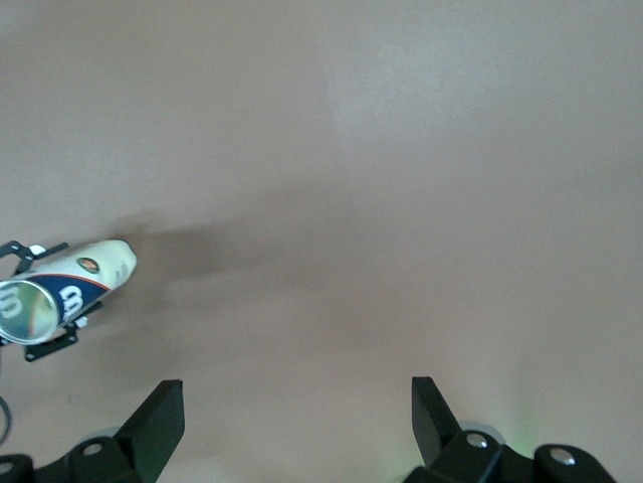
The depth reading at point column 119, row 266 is 55.1 cm.
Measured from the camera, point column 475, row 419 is 67.0 cm away.
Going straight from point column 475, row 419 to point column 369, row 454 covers 20.1 cm.
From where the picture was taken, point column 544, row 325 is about 61.4 cm away.
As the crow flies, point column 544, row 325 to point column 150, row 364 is 66.1 cm.
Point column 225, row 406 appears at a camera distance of 69.0 cm.
